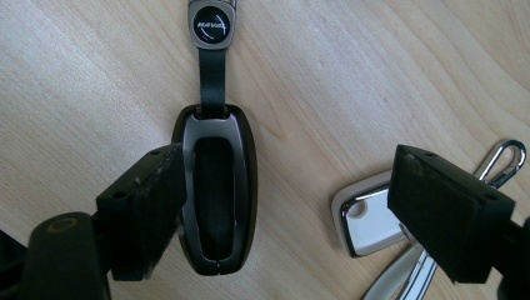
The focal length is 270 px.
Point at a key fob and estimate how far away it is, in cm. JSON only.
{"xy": [218, 213], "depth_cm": 12.8}
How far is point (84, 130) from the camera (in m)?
0.127
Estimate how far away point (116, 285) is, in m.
0.146
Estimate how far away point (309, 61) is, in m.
0.136
